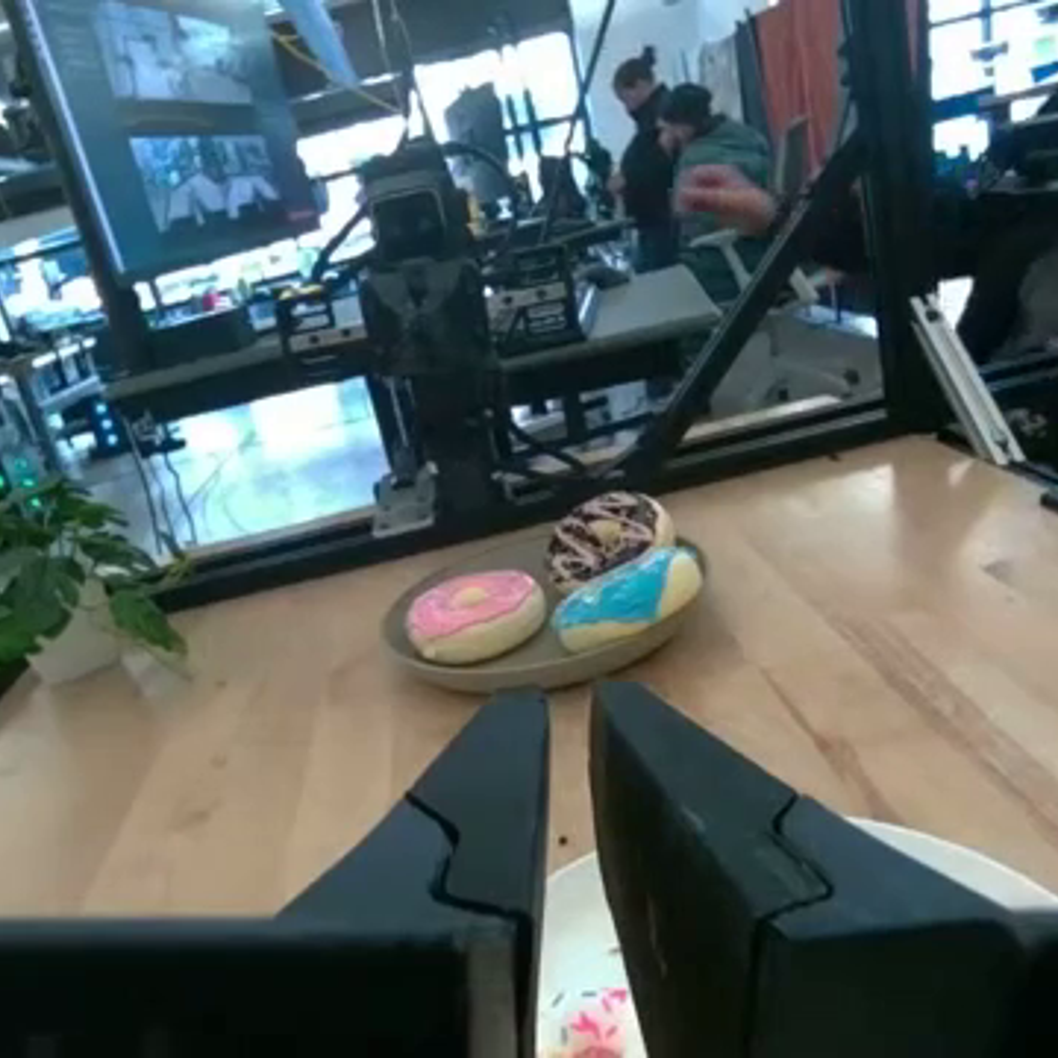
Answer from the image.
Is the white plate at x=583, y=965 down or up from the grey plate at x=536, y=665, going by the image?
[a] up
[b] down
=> [b]
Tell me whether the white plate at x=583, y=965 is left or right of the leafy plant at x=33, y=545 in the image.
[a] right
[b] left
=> [a]
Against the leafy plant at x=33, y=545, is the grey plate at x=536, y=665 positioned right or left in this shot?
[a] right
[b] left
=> [a]
